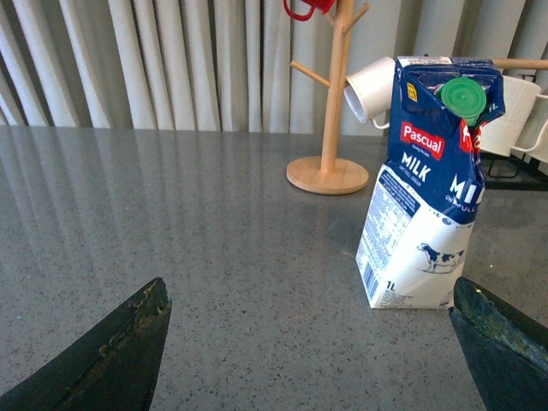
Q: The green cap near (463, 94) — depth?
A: 22.0cm
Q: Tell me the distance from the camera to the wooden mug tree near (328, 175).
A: 52.5cm
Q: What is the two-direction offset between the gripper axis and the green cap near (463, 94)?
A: right by 11.4cm, up by 2.5cm
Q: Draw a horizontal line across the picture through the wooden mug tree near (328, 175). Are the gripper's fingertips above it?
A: no
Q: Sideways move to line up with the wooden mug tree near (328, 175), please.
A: right by 7.5cm
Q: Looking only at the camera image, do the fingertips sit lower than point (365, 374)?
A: no
